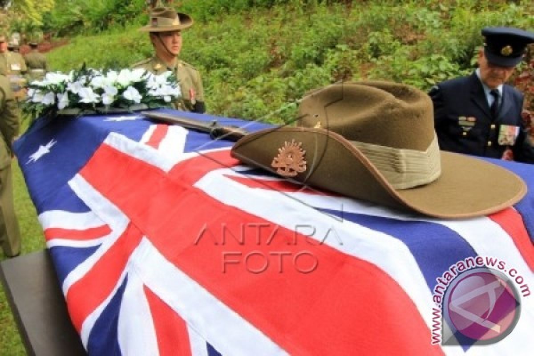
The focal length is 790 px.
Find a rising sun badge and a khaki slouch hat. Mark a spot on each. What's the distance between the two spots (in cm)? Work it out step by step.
Rising sun badge: at (290, 159), depth ≈ 91.0 cm
Khaki slouch hat: at (379, 154), depth ≈ 86.6 cm
Gap in the image plane ≈ 9.6 cm
Depth gap = 91.0 − 86.6 = 4.4 cm
Total distance = √(gap in the image plane² + depth gap²) = √(9.6² + 4.4²) = 10.6 cm
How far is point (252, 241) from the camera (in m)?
0.863
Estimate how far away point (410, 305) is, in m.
0.758
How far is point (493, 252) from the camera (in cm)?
83.1
